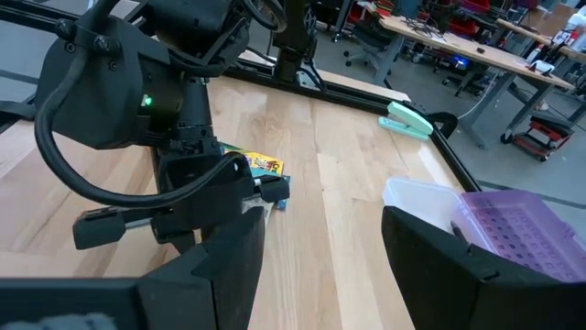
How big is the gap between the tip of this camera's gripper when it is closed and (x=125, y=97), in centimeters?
13.5

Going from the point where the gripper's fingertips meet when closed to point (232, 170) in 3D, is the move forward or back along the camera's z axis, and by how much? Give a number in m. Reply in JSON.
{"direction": "forward", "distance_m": 0.114}

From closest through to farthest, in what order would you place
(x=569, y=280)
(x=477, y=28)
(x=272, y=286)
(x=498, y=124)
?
1. (x=272, y=286)
2. (x=569, y=280)
3. (x=498, y=124)
4. (x=477, y=28)

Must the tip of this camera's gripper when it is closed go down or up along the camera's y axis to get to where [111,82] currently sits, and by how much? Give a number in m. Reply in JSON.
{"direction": "up", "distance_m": 0.067}

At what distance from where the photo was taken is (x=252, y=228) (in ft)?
0.277

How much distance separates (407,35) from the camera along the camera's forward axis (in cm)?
211.6

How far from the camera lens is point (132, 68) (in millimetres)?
170

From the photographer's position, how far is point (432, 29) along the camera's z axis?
242.7 centimetres

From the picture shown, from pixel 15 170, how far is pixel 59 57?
0.795 feet

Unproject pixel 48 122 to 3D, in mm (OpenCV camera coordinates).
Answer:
(-126, -23, 150)

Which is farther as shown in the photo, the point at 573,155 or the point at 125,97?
the point at 573,155

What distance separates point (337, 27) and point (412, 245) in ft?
13.106

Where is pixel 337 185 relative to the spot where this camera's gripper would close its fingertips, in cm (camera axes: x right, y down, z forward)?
(5.6, 1.1, 35.7)

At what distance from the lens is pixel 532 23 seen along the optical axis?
3.254 m

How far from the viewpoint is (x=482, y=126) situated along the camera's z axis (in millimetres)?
3131

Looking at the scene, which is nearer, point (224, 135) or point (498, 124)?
point (224, 135)

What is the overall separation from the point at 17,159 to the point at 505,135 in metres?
3.613

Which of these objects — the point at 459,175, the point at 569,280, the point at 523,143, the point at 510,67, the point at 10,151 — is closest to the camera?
the point at 10,151

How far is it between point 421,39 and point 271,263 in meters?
2.267

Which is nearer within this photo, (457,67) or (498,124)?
(498,124)

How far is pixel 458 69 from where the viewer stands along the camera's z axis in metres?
3.844

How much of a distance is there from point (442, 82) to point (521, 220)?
390.1 cm

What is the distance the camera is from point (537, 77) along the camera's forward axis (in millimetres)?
2313

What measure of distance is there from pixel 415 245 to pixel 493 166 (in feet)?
9.784

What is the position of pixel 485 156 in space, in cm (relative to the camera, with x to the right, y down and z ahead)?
(170.9, -9.2, 263.8)

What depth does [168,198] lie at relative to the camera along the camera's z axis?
0.173 m

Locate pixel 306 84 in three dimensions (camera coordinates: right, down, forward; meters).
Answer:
(0.026, -0.183, 0.666)
